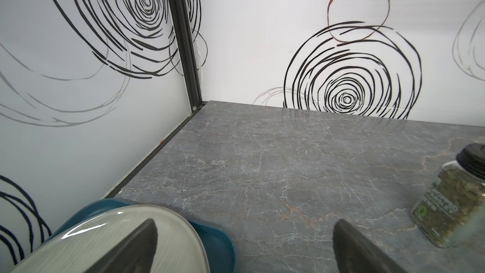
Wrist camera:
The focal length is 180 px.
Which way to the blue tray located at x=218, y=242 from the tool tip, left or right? left
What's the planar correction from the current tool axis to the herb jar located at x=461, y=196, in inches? 8.1 to the right, then 2.0 down
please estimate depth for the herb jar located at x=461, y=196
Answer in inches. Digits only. 6.9
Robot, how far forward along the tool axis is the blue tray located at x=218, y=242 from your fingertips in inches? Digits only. 2.5
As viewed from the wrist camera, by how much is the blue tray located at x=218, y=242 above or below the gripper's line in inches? 4.7 down
